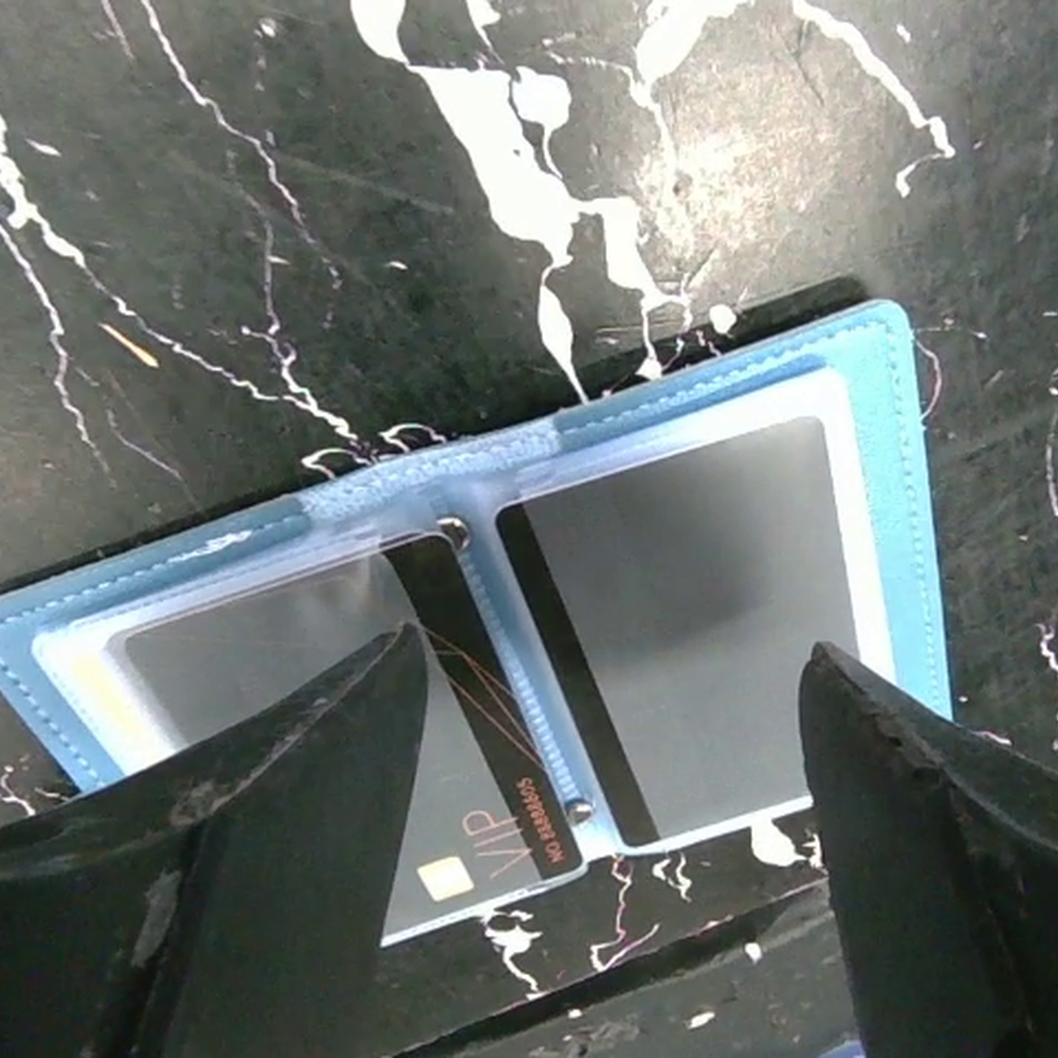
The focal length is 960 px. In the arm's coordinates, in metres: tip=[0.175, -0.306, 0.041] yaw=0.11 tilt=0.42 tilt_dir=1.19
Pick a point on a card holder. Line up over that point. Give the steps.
Card holder: at (627, 549)
Going straight down, the gripper lands at: (585, 592)
Gap right in the picture ≈ 0.007 m
Gap up in the picture ≈ 0.007 m
Picture right, in the arm's axes = (cos(yaw), sin(yaw)) = (cos(0.11), sin(0.11)) = (0.994, 0.110)
Picture up, in the arm's axes = (-sin(yaw), cos(yaw)) = (-0.110, 0.994)
Move = gap right × picture right + gap up × picture up = 0.007 × (0.994, 0.110) + 0.007 × (-0.110, 0.994) = (0.006, 0.008) m
New position = tip + move = (0.175, -0.306) + (0.006, 0.008) = (0.181, -0.298) m
Length of the move = √(0.006² + 0.008²) = 0.010 m
Lined up before the move (within 0.02 m)? 0.010 < 0.02, so yes
